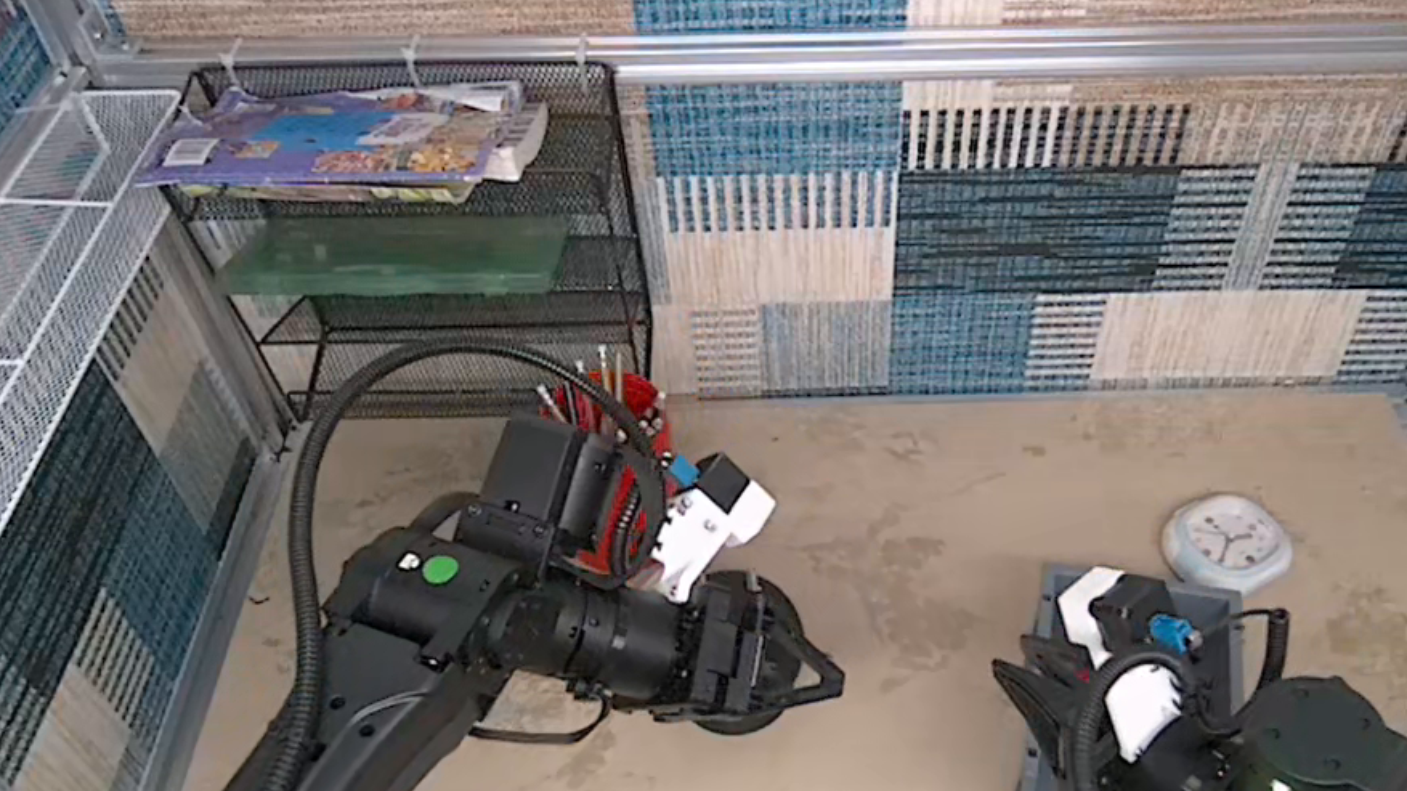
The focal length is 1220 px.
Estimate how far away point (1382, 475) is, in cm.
117.0
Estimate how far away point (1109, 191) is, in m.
1.093
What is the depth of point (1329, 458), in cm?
119.8
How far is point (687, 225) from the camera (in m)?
1.111
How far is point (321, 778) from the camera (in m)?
0.472
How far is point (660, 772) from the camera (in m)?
0.982
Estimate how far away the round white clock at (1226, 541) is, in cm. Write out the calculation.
Opposite edges: (1160, 534), (1293, 548)
Physical size: about 11.6 cm
Size in pixels = sqrt((1293 - 1160)^2 + (548 - 534)^2) = 134 px
Depth = focal length * physical size / size in pixels = 1220 * 11.6 / 134 = 105.6 cm
